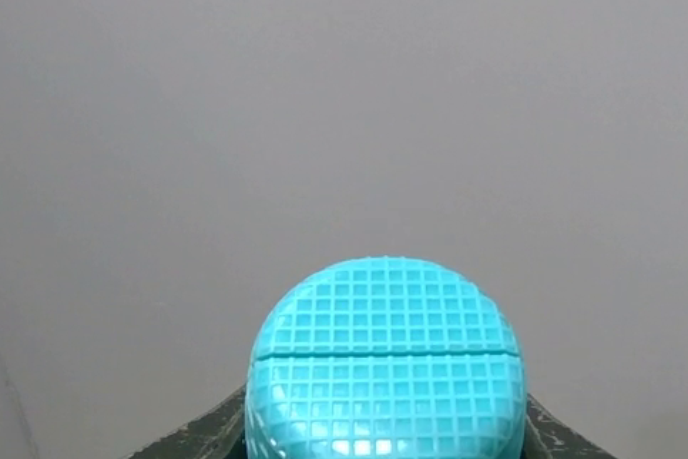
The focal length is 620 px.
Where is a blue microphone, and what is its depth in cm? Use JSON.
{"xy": [385, 387], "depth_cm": 8.4}
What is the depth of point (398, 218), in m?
0.450
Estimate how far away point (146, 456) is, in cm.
9.0
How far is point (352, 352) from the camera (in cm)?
8.7
